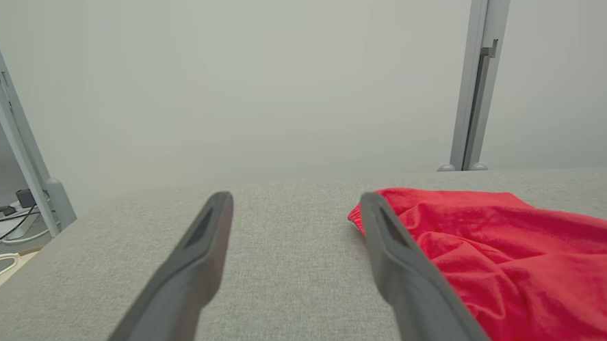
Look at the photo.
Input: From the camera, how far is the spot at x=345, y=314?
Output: 0.249 metres.
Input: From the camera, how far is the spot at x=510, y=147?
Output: 0.746 metres.
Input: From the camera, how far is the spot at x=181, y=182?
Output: 0.840 metres.
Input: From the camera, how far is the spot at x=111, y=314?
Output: 0.272 metres.
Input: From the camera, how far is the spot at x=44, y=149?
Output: 0.833 metres.
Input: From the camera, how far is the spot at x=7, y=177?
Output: 1.576 metres.
